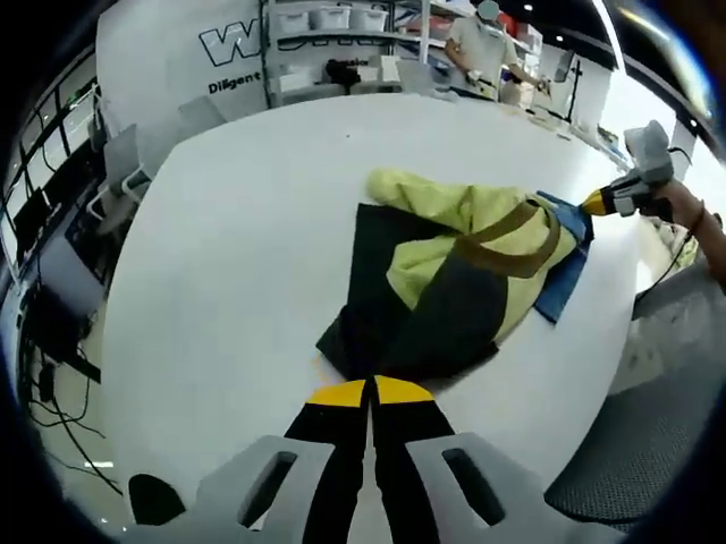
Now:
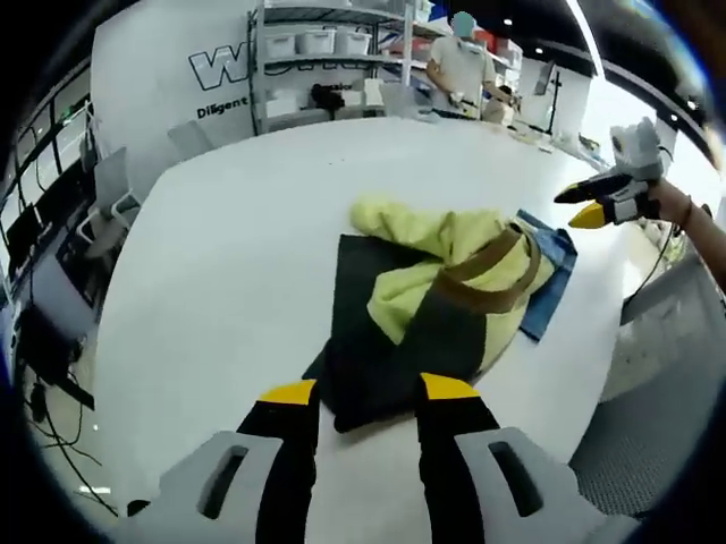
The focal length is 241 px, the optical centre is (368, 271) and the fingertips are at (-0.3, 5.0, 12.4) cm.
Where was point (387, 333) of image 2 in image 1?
[403, 299]
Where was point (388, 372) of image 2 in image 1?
[403, 338]
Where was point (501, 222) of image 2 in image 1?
[519, 198]
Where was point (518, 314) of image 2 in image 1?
[536, 288]
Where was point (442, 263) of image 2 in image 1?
[462, 234]
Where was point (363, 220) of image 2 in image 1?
[381, 190]
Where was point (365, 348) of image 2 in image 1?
[381, 312]
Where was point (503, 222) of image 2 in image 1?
[520, 198]
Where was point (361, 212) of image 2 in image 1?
[378, 182]
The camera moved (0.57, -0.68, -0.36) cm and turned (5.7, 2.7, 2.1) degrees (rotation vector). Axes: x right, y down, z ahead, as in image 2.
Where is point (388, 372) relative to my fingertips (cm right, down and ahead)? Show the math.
Match in image 1: (403, 338)
Lens distortion: small
Corrected for the turn = (403, 338) rotated by (-5.7, -2.7, -2.1) degrees = (395, 363)
Parallax in y = 363 - 372 = -9 px, too small to triangulate
Depth by eye ≈ 15.0 cm
Right of the camera ≈ 1.4 cm
Down from the camera ≈ 6.7 cm
Offset = (right, down, depth) - fingertips = (1.4, 6.7, 15.0) - (-0.3, 5.0, 12.4) = (1.7, 1.7, 2.6) cm
Is that point where the fingertips would close? no
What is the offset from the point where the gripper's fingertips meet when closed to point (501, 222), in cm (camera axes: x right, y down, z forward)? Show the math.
Match in image 1: (519, 198)
Lens distortion: too large to triangulate
Depth by eye ≈ 22.8 cm
Right of the camera ≈ 14.5 cm
Down from the camera ≈ -5.3 cm
Offset = (right, down, depth) - fingertips = (14.5, -5.3, 22.8) - (-0.3, 5.0, 12.4) = (14.8, -10.3, 10.4) cm
Is that point where the fingertips would close? no
